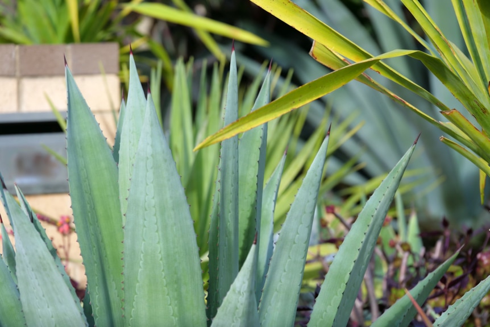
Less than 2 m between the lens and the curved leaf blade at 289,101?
yes
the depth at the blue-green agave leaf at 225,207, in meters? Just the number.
1.46
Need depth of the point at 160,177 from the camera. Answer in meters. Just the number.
1.32
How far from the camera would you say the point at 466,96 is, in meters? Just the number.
1.48
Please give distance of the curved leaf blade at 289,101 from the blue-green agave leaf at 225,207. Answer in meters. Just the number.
0.24
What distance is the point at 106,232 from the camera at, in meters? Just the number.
1.48
